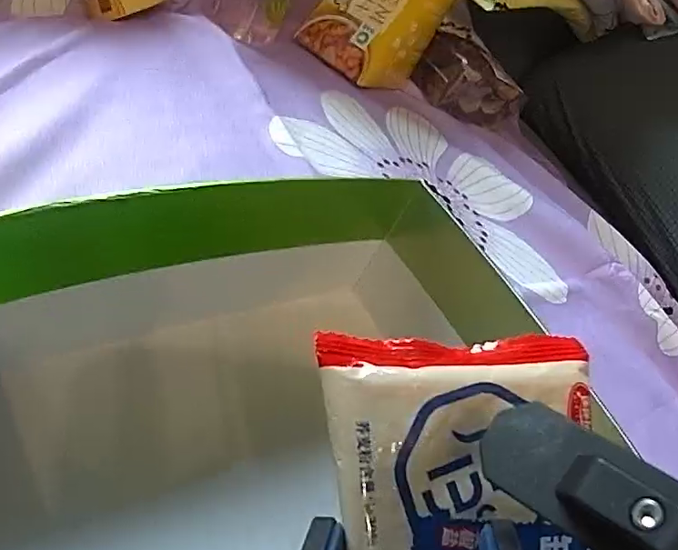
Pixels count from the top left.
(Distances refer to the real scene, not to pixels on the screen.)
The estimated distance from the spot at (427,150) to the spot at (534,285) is 14.3 centimetres.
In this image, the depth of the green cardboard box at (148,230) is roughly 16.9 centimetres.
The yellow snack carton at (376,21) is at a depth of 44.0 centimetres.
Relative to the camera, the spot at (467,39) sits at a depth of 53.6 centimetres.
